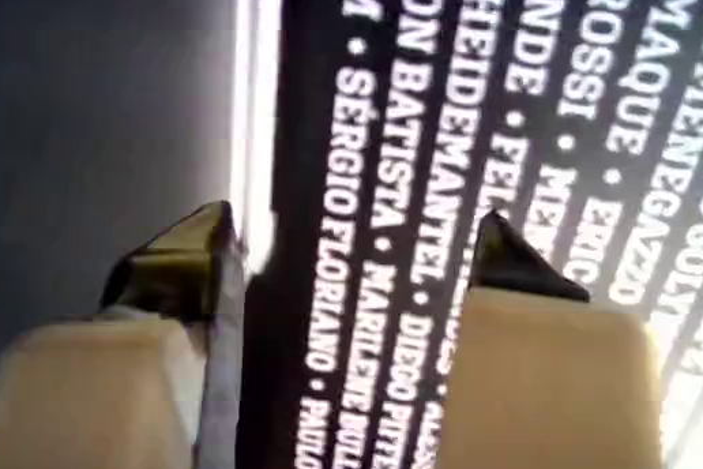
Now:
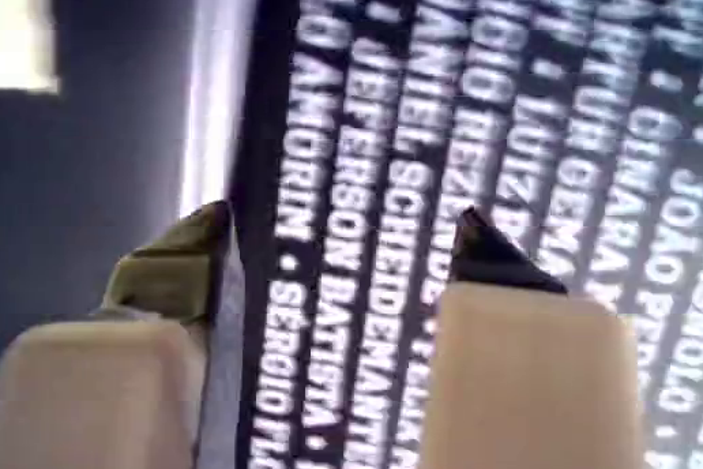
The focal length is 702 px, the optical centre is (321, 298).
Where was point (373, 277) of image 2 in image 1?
[451, 62]
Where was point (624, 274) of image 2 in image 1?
out of view
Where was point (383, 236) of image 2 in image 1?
[464, 14]
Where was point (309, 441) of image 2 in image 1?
[378, 241]
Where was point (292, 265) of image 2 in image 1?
[361, 50]
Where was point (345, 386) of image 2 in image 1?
[416, 184]
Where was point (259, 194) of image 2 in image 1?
out of view
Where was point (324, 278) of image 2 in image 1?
[397, 65]
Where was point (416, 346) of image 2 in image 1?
[494, 141]
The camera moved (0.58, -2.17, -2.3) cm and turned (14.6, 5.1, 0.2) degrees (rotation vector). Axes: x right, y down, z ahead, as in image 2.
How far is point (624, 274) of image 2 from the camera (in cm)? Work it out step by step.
Match in image 1: out of view, so can't triangulate
Depth by eye ≈ 56.5 cm
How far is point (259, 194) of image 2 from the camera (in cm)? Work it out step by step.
Match in image 1: out of view, so can't triangulate
Depth by eye ≈ 59.8 cm
